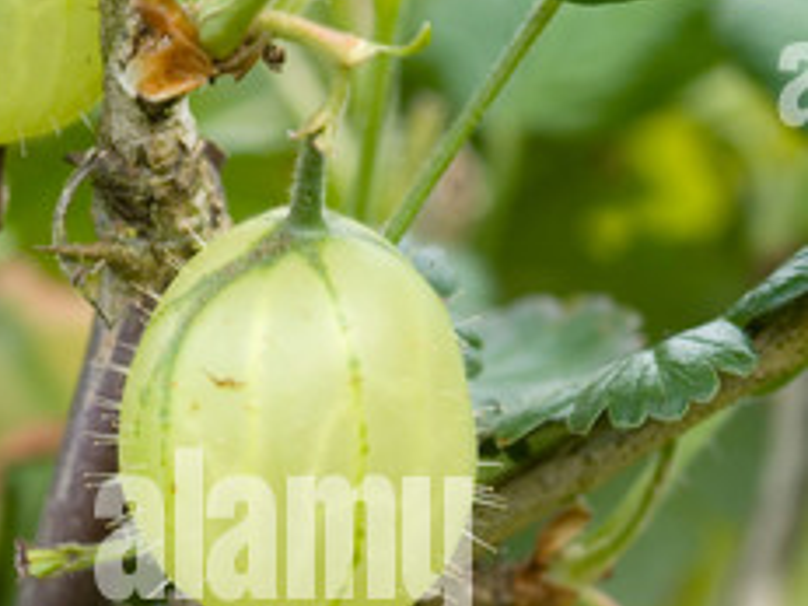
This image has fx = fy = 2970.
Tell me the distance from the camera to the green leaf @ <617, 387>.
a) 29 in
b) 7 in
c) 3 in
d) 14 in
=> b) 7 in
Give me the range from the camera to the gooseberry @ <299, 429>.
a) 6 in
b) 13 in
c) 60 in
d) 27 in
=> a) 6 in
